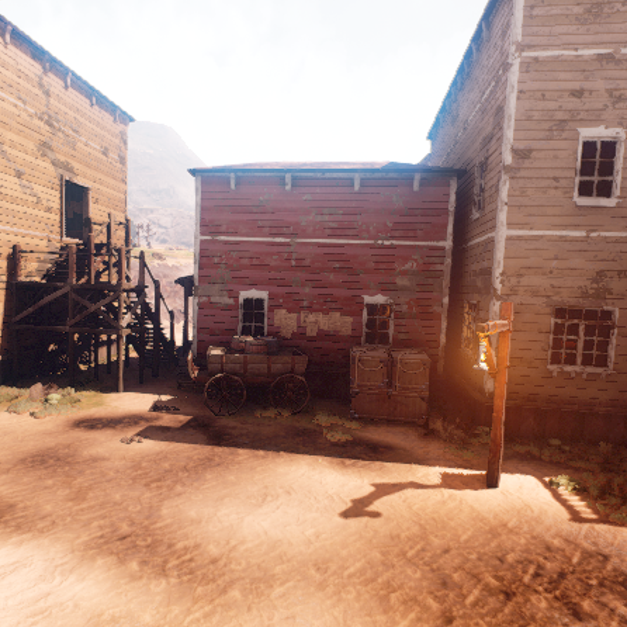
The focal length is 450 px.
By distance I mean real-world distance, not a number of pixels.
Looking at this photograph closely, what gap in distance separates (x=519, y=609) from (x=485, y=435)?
6.33 metres

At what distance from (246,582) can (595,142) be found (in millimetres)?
17774

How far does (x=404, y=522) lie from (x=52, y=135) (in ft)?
55.1

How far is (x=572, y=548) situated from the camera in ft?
21.3

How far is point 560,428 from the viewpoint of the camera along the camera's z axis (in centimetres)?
1117

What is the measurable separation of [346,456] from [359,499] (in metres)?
1.96

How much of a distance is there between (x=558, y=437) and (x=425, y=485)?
4832mm

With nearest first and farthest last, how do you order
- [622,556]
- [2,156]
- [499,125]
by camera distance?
[622,556]
[499,125]
[2,156]

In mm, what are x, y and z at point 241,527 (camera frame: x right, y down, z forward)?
(-1064, 3118, 6387)

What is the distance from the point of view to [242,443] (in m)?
9.91

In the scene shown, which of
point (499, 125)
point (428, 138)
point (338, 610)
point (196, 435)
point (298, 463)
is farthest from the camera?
point (428, 138)

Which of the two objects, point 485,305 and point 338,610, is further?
point 485,305

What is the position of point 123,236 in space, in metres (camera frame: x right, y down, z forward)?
(-9.00, -3.58, 20.78)

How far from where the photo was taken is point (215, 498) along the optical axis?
725cm

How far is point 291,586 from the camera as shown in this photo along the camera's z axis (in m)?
5.19

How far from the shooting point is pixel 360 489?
25.9 feet

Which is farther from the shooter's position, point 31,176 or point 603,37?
point 31,176

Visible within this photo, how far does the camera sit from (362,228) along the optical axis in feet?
46.3

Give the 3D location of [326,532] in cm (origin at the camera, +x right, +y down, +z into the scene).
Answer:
(18, 318, 646)

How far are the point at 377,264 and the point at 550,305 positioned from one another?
16.4 feet

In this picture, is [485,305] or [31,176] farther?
[31,176]

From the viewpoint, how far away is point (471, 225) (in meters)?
13.6

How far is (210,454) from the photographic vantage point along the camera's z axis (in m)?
9.14
